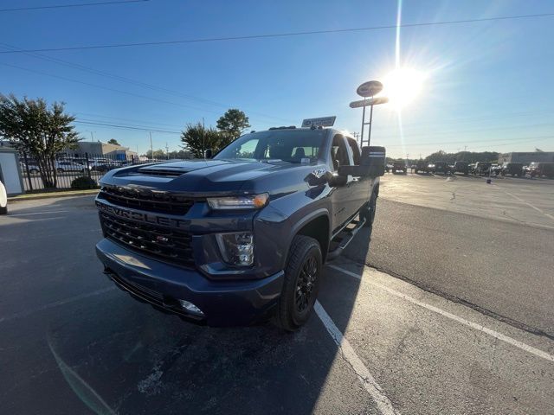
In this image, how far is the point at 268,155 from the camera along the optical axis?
3.48 meters

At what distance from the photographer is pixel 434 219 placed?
25.8ft

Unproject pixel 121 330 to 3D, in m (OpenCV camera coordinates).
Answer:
(-1.50, 1.19, 2.55)

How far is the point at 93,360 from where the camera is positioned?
7.10 feet

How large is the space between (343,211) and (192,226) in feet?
7.92

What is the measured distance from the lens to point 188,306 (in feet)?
6.13

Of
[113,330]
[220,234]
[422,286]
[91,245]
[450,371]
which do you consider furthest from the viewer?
[91,245]

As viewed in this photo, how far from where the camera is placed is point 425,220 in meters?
7.62

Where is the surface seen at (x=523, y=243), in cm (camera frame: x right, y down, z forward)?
(530, 77, 568)

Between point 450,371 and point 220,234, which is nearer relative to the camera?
point 220,234

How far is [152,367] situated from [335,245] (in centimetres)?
246

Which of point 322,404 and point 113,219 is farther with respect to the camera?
point 113,219

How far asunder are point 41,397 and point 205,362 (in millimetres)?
1108

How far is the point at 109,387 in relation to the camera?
6.27ft

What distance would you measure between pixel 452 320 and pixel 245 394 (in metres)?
2.34

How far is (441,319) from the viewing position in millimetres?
2869

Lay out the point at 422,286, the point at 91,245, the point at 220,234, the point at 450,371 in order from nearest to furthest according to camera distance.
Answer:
the point at 220,234, the point at 450,371, the point at 422,286, the point at 91,245

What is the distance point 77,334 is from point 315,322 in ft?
7.58

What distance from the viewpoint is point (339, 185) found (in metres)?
2.75

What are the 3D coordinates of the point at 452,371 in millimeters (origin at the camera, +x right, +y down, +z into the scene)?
(1415, 1325, 2129)

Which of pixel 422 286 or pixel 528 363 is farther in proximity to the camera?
pixel 422 286

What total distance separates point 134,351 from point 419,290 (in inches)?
133

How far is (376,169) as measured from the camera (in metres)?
2.84
